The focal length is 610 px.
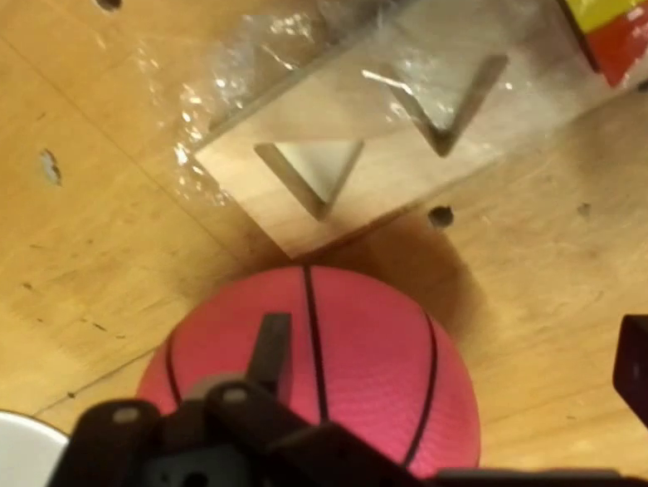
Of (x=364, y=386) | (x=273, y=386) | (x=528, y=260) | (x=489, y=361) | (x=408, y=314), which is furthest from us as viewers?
(x=489, y=361)

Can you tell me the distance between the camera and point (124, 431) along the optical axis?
0.337 feet

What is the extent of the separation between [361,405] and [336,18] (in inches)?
4.47

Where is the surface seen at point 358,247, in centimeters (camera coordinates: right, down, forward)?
(1.3, 0.1, 23.5)

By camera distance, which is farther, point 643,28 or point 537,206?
point 537,206

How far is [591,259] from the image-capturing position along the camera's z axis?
22.0 cm

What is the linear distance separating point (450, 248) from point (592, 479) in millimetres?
139

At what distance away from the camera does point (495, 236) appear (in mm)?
221

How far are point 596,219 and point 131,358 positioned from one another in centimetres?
22.1

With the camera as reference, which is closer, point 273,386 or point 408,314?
point 273,386

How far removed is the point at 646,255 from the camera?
8.45 inches

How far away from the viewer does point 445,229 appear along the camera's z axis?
22.3 centimetres

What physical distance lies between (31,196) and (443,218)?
163 mm

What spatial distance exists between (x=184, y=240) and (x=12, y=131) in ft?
0.24

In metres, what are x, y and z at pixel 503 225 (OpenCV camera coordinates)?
(0.065, -0.006, 0.217)

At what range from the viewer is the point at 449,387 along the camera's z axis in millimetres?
193

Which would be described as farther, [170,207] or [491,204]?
[170,207]

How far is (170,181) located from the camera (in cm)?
23.1

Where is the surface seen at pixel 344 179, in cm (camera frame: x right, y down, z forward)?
(0.7, -2.1, 19.9)

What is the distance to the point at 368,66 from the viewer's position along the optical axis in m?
0.17

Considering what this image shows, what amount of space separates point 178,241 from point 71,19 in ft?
0.29

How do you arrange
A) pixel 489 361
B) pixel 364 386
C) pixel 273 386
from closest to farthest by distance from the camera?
pixel 273 386, pixel 364 386, pixel 489 361

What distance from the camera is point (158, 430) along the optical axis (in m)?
0.11
